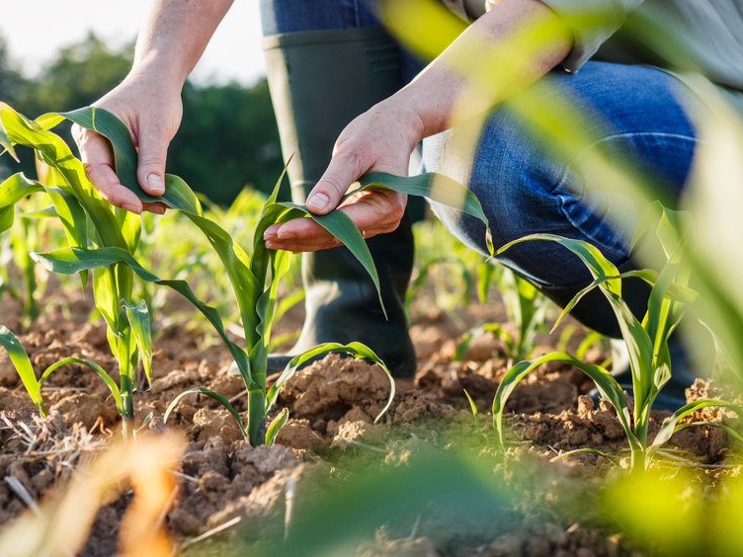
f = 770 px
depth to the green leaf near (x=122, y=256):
58.3 centimeters
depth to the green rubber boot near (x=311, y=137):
89.2 centimeters
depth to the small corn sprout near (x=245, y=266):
59.3 centimeters
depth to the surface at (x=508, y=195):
76.5 centimeters
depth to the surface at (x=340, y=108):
88.2 centimeters
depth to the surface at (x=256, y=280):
59.7 centimeters
